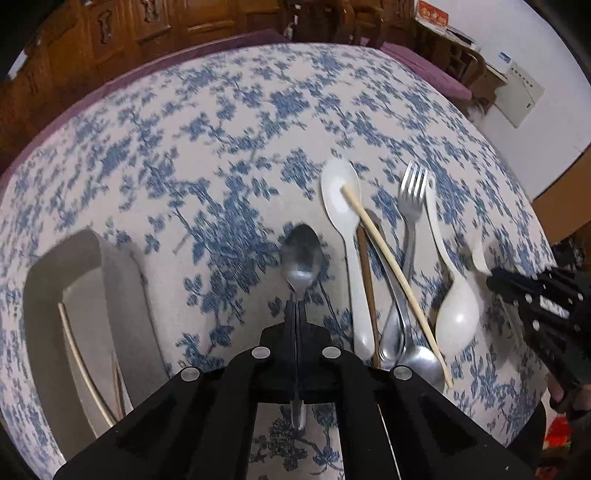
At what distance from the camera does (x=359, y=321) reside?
14.4 cm

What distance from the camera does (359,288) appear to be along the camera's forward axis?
154 millimetres

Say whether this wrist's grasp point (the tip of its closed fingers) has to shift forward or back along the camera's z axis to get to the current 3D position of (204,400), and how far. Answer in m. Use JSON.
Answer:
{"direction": "back", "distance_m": 0.072}

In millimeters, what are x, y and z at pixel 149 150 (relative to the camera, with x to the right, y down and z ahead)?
(-165, -114, 199)

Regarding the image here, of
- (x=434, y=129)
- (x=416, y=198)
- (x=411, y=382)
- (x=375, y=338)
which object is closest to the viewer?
(x=411, y=382)

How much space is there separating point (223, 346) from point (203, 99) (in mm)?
298

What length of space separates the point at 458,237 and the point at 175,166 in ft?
0.958

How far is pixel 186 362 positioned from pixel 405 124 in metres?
0.354

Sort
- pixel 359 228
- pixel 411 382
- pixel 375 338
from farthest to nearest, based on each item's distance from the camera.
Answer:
pixel 359 228
pixel 375 338
pixel 411 382

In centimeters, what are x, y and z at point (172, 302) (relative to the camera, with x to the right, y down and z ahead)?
(-9.0, 3.8, 14.5)

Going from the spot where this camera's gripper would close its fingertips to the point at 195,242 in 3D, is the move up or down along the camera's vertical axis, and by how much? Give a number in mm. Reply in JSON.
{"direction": "up", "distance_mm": 42}

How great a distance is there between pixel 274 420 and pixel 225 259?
120 millimetres

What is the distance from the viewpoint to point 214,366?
13.2cm

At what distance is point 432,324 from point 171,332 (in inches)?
7.88

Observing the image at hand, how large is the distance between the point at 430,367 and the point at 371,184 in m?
0.169

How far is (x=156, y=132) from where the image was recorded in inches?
8.32

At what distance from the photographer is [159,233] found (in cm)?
16.4

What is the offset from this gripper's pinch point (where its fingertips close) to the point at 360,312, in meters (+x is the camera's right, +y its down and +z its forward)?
(0.045, 0.007, 0.016)

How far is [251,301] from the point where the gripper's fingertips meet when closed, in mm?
36

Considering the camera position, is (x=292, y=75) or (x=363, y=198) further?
(x=292, y=75)

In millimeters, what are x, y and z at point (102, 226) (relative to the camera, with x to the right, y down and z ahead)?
(-188, -24, 162)

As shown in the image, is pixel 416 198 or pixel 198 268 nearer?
pixel 198 268

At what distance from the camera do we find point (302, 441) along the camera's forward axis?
116 mm

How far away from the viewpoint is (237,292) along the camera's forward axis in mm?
153

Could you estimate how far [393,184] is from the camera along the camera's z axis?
20.1 centimetres

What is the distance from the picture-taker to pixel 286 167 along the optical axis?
196 millimetres

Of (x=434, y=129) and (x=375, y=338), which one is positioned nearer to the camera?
(x=375, y=338)
